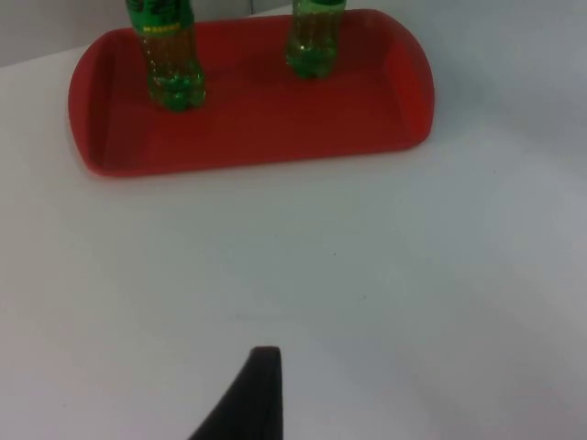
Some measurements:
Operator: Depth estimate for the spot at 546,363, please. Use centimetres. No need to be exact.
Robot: 42 cm
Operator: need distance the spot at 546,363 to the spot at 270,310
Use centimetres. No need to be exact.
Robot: 21 cm
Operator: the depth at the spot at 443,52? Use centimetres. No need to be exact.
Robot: 69 cm
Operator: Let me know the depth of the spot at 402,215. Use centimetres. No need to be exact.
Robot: 52 cm
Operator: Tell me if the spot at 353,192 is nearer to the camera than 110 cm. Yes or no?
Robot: Yes
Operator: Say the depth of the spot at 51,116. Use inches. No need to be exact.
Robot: 24 in
